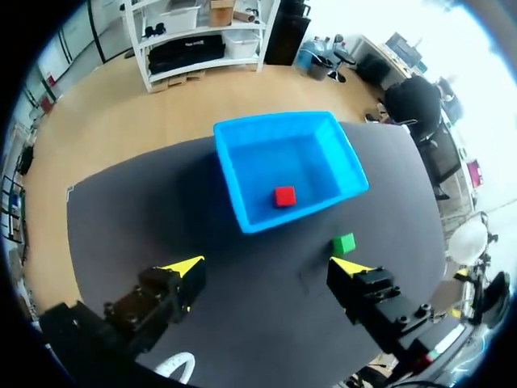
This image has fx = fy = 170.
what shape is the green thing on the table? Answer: It's a small cube.
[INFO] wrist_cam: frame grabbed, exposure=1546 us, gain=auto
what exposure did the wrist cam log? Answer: 1546 us
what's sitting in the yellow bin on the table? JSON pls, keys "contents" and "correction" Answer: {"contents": "a red block", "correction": "the bin is blue, not yellow"}
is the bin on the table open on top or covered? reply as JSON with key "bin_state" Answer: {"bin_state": "open"}
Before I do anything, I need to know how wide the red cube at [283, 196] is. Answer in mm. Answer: 35
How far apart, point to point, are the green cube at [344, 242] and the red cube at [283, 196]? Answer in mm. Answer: 136
